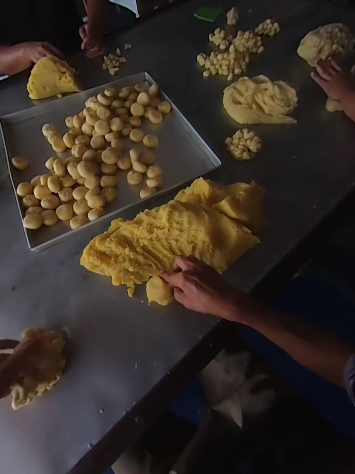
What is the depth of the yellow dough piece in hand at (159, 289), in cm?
44.8
